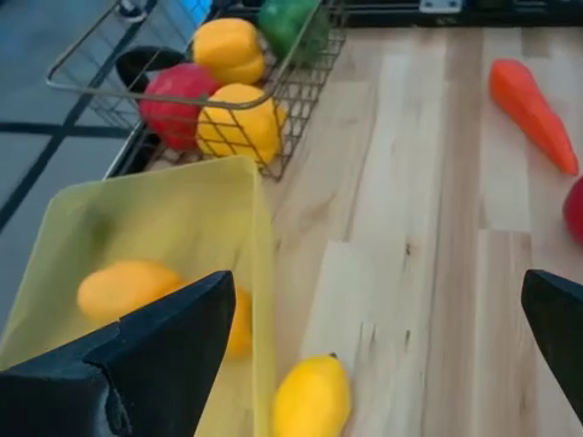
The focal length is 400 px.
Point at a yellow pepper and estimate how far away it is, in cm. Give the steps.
Pixel: (226, 47)
Opposite edges: (193, 51), (261, 51)
Size in the image = 261 − 193 = 68 px
Actual size ≈ 7.5 cm
Depth = focal length × actual size ÷ size in the image = 400 × 7.5 ÷ 68 = 44.1 cm
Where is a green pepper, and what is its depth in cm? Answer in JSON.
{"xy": [283, 30], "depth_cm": 44.5}
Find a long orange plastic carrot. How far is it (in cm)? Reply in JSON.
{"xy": [515, 92], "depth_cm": 38.7}
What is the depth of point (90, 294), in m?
0.303
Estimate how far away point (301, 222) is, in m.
0.376
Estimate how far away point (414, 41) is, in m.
0.493
